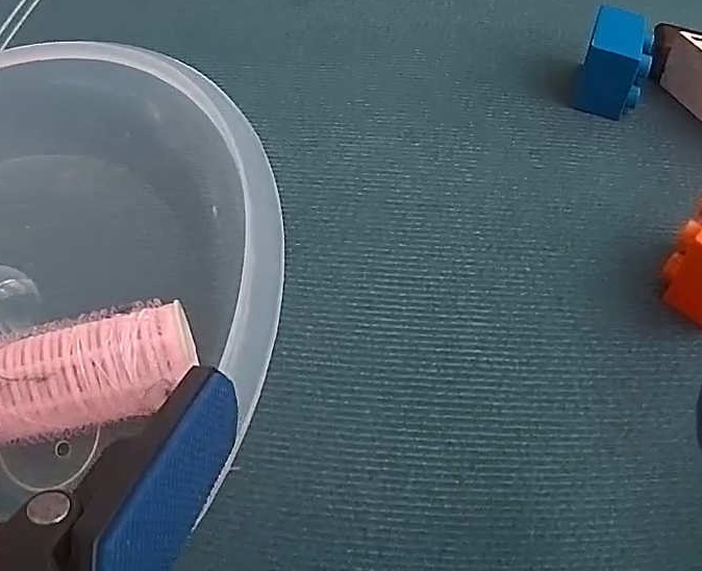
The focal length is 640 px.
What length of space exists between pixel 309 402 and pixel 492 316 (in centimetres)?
5.7

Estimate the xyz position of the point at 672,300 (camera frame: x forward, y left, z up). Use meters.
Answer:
(0.175, -0.096, -0.007)

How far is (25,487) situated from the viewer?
156 millimetres

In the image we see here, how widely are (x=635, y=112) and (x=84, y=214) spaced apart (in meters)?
0.21

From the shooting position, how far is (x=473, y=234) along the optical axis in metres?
0.20

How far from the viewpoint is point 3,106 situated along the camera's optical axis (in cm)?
22.3

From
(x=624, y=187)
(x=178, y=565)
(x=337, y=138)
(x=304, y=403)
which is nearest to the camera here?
(x=178, y=565)

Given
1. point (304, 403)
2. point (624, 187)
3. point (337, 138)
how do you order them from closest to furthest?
point (304, 403) → point (624, 187) → point (337, 138)

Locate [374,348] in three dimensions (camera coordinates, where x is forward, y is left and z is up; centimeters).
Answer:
(17.9, -0.6, -1.8)

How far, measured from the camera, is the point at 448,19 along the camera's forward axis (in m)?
0.27

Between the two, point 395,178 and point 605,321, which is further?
point 395,178

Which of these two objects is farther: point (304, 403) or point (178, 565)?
point (304, 403)

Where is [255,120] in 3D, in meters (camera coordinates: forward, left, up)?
(0.236, 0.037, 0.062)

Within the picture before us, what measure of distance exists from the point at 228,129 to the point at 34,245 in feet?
0.28

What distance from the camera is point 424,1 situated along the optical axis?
27.8 cm

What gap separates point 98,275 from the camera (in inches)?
7.76

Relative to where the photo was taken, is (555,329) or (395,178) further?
(395,178)

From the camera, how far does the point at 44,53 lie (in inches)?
8.49

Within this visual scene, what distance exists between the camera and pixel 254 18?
0.915 ft

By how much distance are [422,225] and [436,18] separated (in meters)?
0.12

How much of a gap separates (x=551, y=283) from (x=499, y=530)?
0.252 ft

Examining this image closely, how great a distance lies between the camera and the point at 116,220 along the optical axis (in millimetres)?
210

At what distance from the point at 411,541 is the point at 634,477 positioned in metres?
0.06
